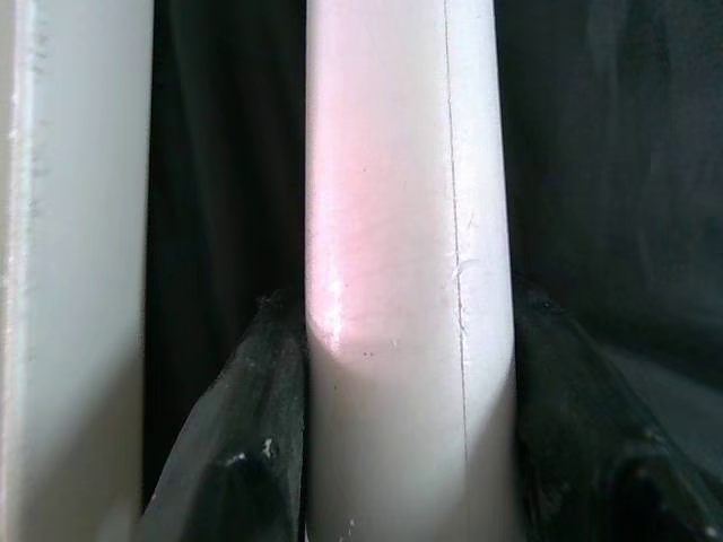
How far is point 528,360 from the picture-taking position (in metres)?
0.069

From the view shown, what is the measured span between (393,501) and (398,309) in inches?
1.08

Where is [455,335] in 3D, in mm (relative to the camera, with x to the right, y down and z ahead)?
(14, 10, 66)

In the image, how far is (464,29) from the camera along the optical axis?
75mm

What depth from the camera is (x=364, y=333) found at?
0.221 feet

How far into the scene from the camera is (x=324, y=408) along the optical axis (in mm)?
71

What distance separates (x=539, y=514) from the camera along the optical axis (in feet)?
0.217

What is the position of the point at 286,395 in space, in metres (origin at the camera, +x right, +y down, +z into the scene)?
(-0.010, 0.018, 0.064)

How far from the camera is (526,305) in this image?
0.077m

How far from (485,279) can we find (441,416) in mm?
21

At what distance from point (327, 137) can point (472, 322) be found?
0.038 meters

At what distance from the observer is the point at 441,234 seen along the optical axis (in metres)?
0.068

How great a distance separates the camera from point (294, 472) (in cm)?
6.5

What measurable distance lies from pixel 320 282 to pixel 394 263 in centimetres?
1.3

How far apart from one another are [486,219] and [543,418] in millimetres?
30

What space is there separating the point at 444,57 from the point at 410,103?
10mm

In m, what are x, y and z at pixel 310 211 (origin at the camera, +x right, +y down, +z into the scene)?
(-0.009, -0.009, 0.079)

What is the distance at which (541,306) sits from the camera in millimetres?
77
